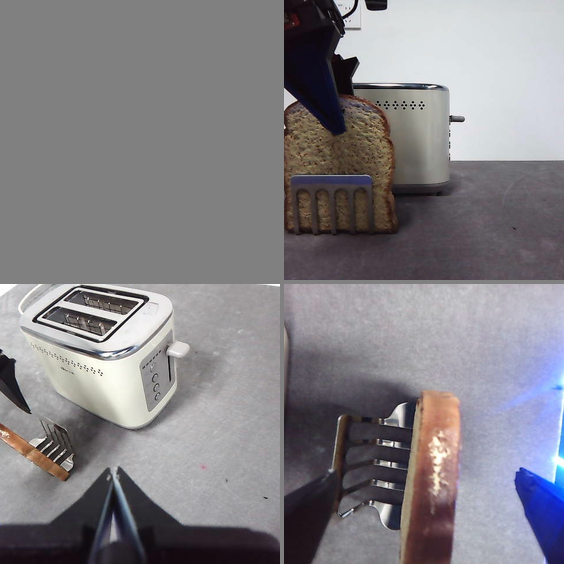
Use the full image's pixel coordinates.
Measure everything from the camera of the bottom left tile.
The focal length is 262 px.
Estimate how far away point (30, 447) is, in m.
0.36
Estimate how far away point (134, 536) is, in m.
0.08
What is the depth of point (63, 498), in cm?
43.1
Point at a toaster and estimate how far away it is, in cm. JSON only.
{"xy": [103, 348], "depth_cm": 34.7}
